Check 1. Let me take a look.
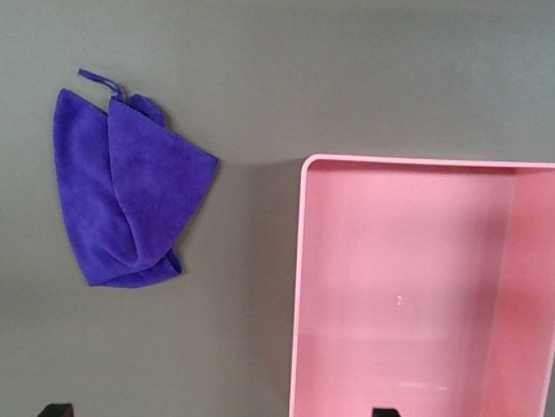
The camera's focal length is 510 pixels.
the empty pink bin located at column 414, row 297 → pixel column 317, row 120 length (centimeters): 21.8
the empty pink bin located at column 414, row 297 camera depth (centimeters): 54.9
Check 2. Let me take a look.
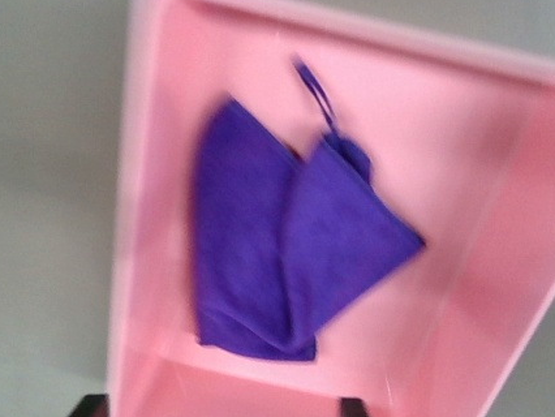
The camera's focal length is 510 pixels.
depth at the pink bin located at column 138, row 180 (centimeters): 27.6
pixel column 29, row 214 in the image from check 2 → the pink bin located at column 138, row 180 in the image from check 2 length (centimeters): 16.7
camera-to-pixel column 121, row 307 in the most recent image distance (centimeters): 30.9
